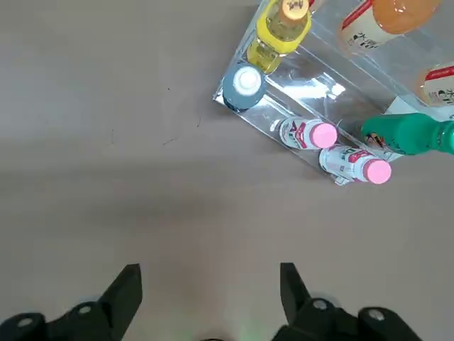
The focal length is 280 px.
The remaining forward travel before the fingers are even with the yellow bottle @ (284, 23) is one hundred seventy-five millimetres.
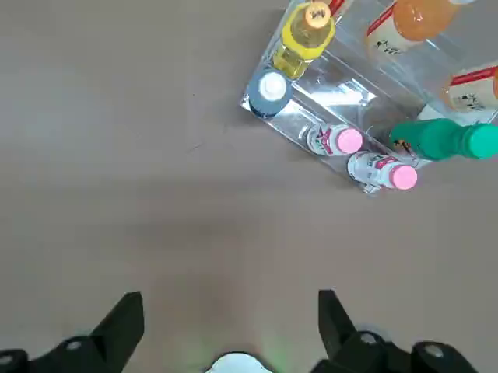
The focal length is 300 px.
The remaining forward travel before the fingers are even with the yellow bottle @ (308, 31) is two hundred twenty-one millimetres.
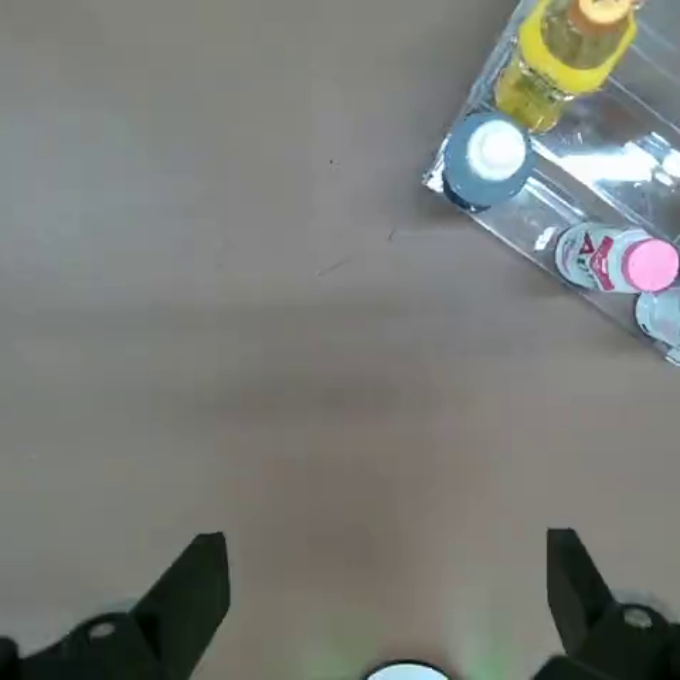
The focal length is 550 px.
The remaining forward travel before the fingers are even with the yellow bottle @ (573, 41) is one hundred seventy-two millimetres.
